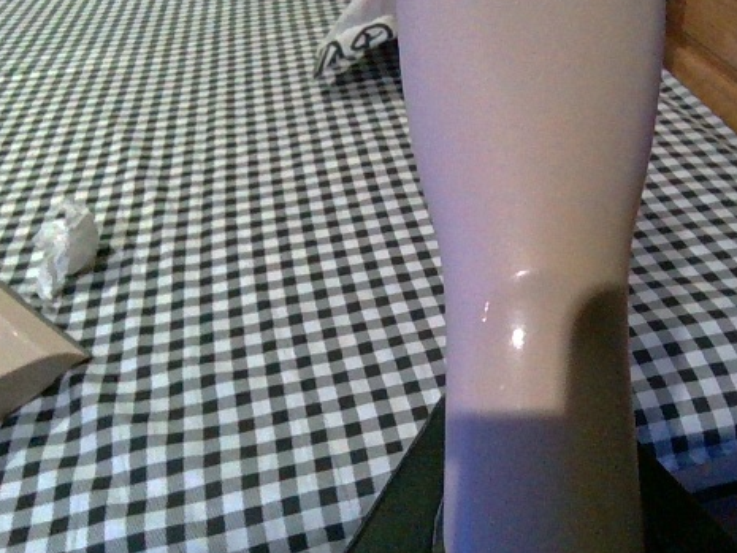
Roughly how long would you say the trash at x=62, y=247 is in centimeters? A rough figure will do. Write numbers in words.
eight centimetres
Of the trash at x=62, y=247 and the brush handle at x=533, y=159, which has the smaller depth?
the brush handle
